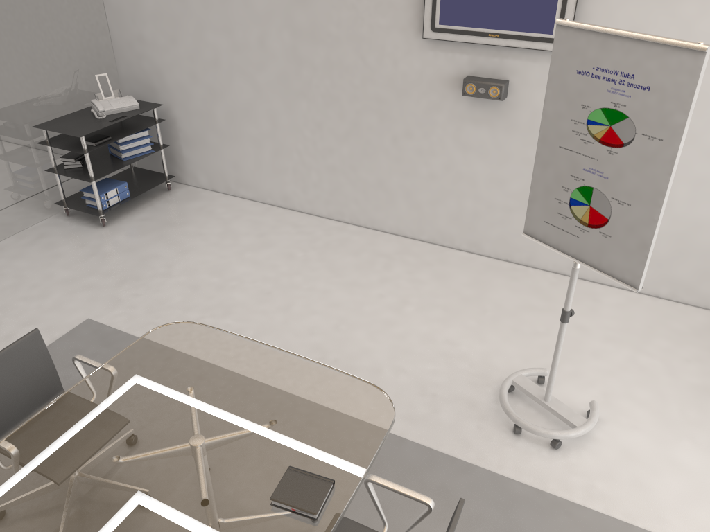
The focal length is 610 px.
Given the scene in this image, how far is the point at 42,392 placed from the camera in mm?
2974

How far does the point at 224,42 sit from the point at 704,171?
12.5ft

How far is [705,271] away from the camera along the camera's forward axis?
168 inches

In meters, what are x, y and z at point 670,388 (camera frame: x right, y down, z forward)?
(1.90, 0.74, 3.70)

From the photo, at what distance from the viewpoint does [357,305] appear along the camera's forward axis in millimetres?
4452

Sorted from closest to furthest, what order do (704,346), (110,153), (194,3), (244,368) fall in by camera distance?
1. (244,368)
2. (704,346)
3. (194,3)
4. (110,153)

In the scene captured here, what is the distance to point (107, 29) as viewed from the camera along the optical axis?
18.8ft

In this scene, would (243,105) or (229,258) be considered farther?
(243,105)

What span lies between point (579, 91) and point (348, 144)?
8.81ft

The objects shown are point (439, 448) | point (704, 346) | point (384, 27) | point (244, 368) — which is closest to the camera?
point (244, 368)

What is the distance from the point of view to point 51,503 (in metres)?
2.18

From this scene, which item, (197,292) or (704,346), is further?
(197,292)

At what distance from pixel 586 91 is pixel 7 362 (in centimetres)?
284

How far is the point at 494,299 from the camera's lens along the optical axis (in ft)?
14.8

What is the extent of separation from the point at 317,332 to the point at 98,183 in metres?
2.80

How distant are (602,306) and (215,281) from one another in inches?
113

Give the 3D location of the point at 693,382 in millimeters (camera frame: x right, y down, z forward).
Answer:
(2064, 708, 3747)

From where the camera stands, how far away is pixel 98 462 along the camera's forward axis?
2.33 metres

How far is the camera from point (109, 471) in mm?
2299

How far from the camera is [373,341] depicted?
410 centimetres

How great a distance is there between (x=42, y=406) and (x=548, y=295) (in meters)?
3.36

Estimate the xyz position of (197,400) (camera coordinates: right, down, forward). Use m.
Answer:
(-0.67, 0.57, 2.62)

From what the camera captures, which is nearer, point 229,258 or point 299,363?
point 299,363
